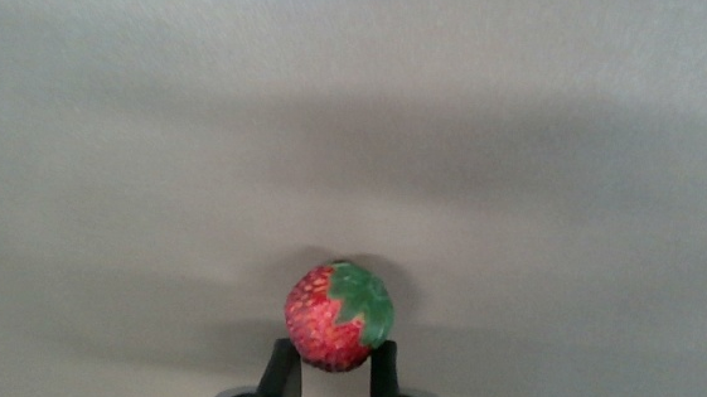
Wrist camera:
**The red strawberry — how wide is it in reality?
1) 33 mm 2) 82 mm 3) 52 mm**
1) 33 mm

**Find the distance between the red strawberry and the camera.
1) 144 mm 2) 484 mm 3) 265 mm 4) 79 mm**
1) 144 mm

